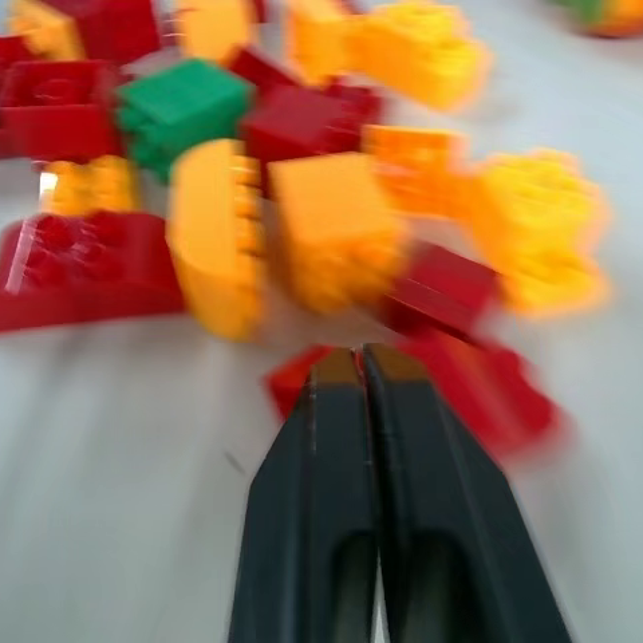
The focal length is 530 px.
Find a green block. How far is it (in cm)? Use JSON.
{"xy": [178, 107], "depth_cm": 18.3}
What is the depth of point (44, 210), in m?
0.191
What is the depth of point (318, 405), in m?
0.071
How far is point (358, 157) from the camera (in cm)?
16.4
